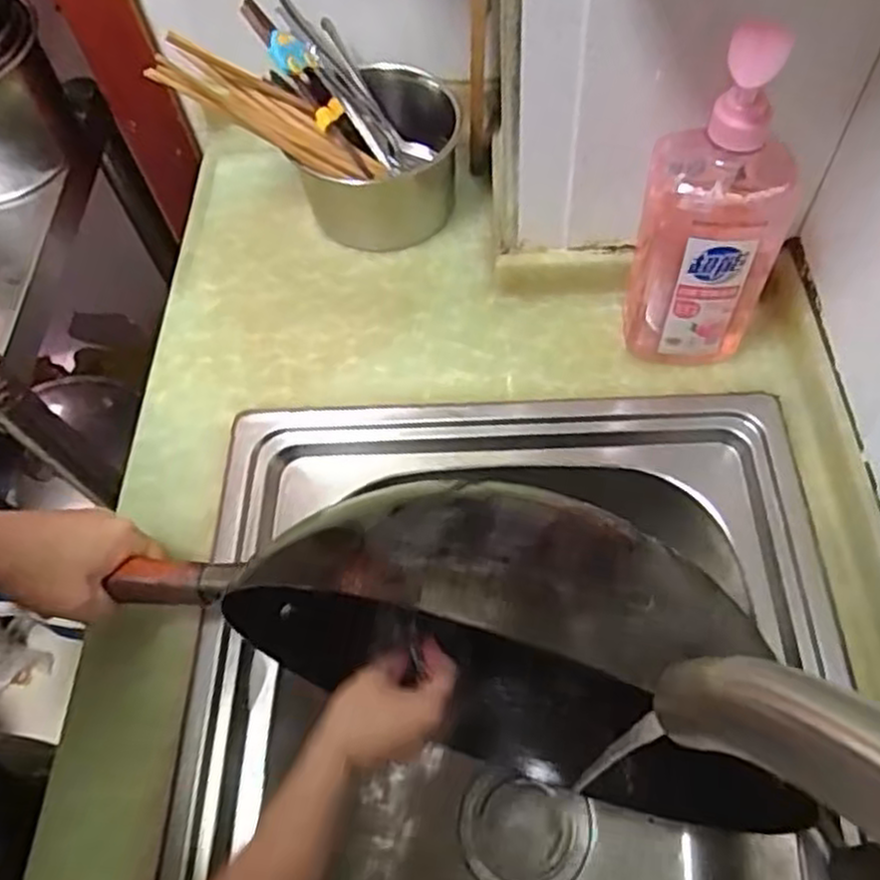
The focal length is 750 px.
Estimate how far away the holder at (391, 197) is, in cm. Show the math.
Edges: (378, 62), (378, 252)
Physical size ≈ 17.3 cm
Size in pixels = 252 - 62 = 190 px
Distance from the camera = focal length * physical size / size in pixels = 750 * 17.3 / 190 = 68.3 cm
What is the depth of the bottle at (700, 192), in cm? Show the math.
Edges: (750, 21), (689, 364)
Physical size ≈ 24.0 cm
Size in pixels = sqrt((750 - 689)^2 + (364 - 21)^2) = 348 px
Distance from the camera = focal length * physical size / size in pixels = 750 * 24.0 / 348 = 51.7 cm
